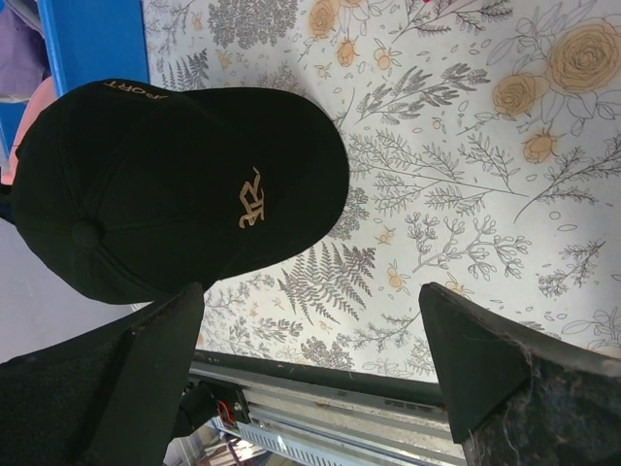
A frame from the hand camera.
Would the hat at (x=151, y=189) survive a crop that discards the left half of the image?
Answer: no
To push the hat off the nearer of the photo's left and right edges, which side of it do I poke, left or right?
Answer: right
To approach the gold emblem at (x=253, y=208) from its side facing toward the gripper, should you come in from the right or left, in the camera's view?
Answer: right
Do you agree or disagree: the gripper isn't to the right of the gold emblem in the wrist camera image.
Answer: disagree
